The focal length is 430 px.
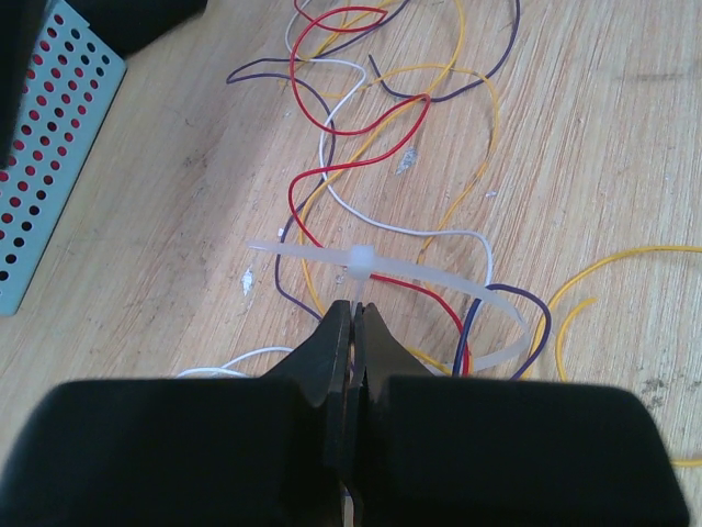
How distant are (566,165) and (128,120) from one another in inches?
14.86

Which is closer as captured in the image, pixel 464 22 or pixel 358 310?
pixel 358 310

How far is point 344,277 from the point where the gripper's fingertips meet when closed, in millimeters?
78

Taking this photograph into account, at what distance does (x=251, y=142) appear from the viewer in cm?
30.3

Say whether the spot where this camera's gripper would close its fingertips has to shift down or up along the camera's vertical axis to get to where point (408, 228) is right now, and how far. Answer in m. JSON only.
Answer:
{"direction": "up", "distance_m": 0.036}

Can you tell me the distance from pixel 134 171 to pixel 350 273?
0.24 m

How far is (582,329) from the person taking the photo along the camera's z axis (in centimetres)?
16.8

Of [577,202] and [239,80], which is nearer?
[577,202]

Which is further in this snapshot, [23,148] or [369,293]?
[23,148]

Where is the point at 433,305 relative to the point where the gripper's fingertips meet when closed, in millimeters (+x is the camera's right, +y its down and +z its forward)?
(44, 1, 49)

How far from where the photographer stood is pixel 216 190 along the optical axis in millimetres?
301

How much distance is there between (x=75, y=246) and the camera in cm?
35.8

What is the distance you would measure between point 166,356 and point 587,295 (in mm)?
233

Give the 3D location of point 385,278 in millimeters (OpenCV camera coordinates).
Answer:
(17, 7, 215)

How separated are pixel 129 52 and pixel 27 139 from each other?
148 millimetres

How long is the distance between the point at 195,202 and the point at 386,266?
16.6 cm

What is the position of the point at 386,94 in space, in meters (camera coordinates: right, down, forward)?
(0.021, -0.103, 0.261)

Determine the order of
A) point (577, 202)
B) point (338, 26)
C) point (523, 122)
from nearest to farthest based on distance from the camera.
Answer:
point (577, 202) → point (523, 122) → point (338, 26)

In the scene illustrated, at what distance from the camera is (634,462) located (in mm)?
30

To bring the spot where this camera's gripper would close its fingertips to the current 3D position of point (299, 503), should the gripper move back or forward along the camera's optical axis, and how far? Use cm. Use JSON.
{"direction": "back", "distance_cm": 10.2}

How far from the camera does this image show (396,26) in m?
0.28

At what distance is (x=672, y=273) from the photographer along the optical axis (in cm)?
16.1

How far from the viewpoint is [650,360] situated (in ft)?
0.51

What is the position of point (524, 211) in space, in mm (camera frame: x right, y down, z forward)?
(79, -24, 196)

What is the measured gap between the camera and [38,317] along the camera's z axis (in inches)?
13.50

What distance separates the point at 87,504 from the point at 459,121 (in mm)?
234

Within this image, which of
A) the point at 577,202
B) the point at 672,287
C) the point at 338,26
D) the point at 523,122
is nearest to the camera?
the point at 672,287
